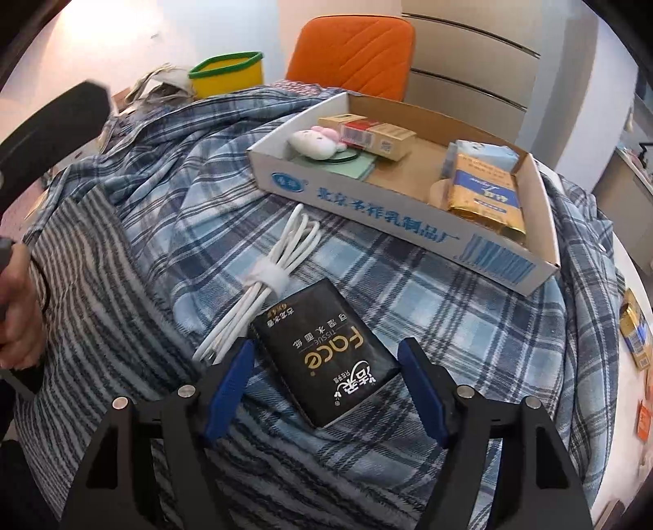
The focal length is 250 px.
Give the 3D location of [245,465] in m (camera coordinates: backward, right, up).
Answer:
(-0.082, -0.035, -0.083)

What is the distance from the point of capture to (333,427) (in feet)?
0.345

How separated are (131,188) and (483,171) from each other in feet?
1.211

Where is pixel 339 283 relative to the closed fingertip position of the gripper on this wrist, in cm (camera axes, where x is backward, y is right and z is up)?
(-2.5, 0.7, 3.1)

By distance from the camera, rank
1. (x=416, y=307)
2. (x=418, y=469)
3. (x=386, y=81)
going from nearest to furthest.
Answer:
1. (x=418, y=469)
2. (x=416, y=307)
3. (x=386, y=81)

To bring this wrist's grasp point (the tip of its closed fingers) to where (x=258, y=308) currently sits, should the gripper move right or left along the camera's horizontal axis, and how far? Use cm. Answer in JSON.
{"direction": "left", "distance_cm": 3.7}

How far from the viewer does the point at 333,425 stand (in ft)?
0.347

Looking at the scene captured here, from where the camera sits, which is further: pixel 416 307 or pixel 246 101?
pixel 246 101

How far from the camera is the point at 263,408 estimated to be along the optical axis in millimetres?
111

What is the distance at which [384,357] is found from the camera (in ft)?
0.349

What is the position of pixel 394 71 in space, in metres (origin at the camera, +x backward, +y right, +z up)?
(-0.350, 0.132, 0.391)

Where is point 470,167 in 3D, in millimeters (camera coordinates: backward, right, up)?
(-163, 115, 86)

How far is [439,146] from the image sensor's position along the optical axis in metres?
0.248

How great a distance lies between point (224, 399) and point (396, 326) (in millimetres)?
99

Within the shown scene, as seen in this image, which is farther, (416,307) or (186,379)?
(416,307)

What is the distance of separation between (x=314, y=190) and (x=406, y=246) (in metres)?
0.077

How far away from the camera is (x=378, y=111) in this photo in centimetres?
26.0

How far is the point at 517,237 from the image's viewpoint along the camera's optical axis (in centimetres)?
12.3

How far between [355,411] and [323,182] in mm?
142

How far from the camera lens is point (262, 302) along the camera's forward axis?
0.130m

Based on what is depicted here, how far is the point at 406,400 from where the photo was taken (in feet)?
0.369

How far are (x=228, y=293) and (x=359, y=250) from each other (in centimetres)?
9.1

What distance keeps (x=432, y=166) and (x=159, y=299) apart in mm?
265

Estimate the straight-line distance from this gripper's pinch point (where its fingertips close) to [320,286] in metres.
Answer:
0.031

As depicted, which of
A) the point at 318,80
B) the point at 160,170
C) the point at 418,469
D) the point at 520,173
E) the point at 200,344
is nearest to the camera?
the point at 418,469

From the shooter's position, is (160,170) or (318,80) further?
(318,80)

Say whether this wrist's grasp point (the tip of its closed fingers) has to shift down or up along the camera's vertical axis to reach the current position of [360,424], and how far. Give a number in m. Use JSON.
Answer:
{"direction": "down", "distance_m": 0.036}
